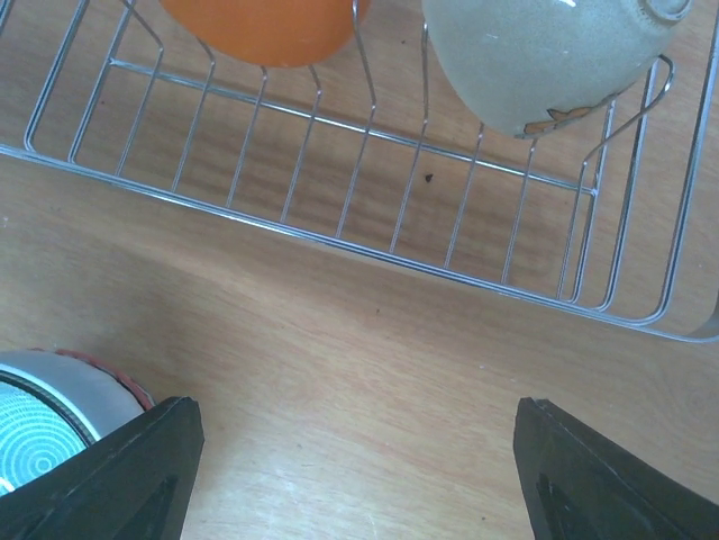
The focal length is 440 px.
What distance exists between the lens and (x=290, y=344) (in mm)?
248

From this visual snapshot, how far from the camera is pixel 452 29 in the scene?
0.16m

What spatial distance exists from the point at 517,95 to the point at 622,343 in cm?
16.3

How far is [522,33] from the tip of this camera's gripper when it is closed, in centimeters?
14.7

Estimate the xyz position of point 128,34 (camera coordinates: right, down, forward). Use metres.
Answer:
(-0.141, -0.144, 0.271)

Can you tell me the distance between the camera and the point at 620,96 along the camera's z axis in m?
0.28

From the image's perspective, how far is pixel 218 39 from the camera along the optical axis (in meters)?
0.19

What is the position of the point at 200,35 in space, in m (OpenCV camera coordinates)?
(-0.068, -0.101, 0.192)

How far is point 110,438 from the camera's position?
0.07 meters

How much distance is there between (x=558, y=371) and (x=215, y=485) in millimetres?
201

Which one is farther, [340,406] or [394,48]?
[394,48]

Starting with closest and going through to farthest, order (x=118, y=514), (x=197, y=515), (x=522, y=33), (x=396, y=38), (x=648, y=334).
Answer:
1. (x=118, y=514)
2. (x=522, y=33)
3. (x=197, y=515)
4. (x=648, y=334)
5. (x=396, y=38)

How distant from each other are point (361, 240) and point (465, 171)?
0.08 metres

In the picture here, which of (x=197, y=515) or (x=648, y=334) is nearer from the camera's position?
(x=197, y=515)

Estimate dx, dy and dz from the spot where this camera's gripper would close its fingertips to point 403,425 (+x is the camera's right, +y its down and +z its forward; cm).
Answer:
(2.6, 5.4, 14.8)

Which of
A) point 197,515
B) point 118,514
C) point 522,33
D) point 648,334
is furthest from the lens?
point 648,334

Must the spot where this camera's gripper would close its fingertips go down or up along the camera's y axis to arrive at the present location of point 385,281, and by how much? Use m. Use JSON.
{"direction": "up", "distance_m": 0.025}

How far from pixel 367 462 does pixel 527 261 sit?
0.15 metres

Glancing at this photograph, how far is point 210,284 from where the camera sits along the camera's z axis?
25.1cm

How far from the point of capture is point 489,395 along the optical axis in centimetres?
24.7

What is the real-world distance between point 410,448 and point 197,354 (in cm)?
12.9

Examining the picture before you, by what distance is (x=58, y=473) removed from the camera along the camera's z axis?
60mm

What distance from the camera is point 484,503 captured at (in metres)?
0.24

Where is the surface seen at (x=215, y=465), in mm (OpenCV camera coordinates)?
(-77, 107, 238)

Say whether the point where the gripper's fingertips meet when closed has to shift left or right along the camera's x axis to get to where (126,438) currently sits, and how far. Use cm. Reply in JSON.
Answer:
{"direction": "left", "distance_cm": 3.8}

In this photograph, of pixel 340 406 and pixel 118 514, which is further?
pixel 340 406
